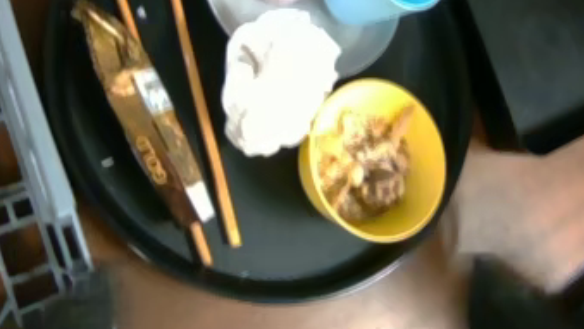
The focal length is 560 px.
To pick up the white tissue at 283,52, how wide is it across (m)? Probably around 0.076 m.
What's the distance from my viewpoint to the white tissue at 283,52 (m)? 0.401 m or so.
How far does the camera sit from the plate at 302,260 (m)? Roughly 0.427 m.
